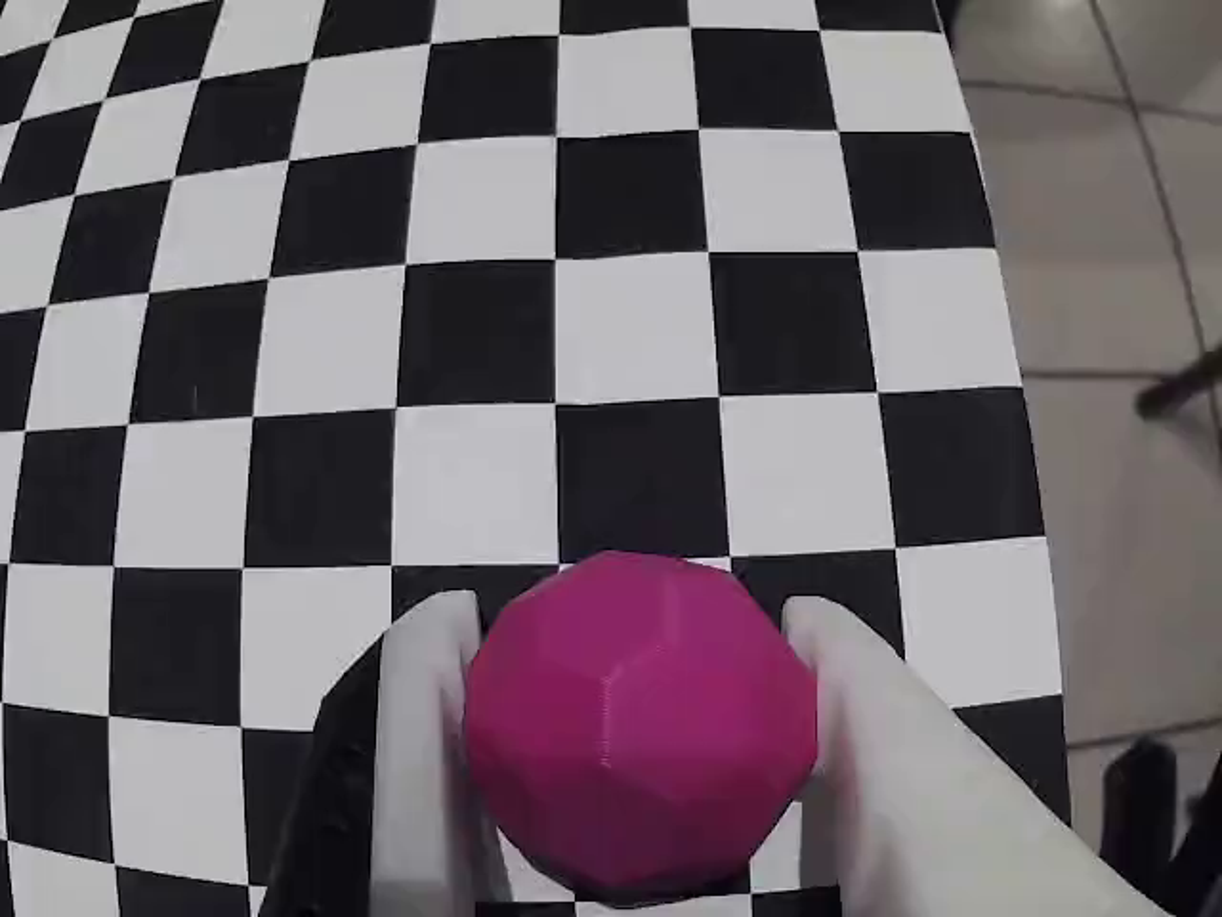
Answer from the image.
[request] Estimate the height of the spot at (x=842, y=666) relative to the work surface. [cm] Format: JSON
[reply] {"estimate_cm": 2.0}
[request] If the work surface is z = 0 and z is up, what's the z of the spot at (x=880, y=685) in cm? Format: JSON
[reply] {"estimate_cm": 2.5}
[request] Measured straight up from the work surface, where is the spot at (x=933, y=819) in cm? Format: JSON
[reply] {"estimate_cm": 4.0}
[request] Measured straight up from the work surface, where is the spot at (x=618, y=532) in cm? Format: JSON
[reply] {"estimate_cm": 0.0}
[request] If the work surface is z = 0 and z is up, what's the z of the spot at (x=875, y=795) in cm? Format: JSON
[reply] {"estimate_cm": 3.4}
